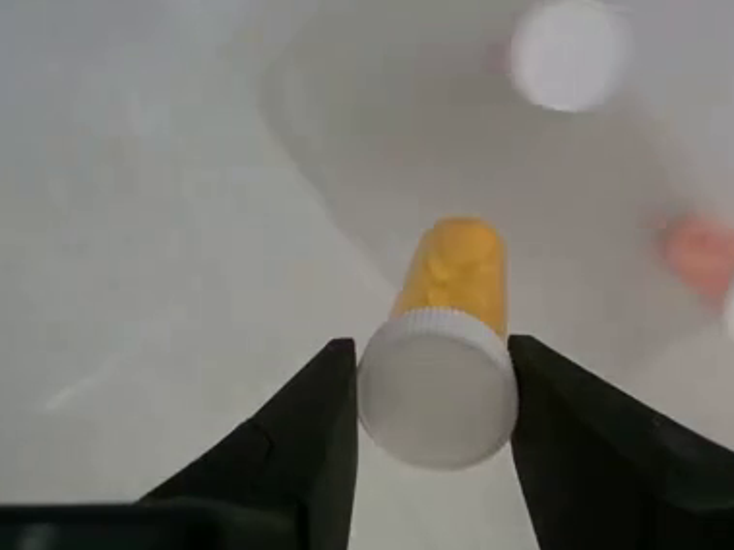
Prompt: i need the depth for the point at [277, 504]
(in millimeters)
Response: Approx. 58 millimeters.

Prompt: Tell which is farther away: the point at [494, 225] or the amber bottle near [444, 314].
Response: The point at [494, 225].

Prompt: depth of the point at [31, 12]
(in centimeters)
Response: Approx. 22.6 centimeters.

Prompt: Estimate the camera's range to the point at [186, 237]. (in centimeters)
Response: Approx. 24.4 centimeters.

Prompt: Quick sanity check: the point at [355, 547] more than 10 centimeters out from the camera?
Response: Yep.

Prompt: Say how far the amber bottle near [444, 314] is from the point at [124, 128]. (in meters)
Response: Approx. 0.180 meters.

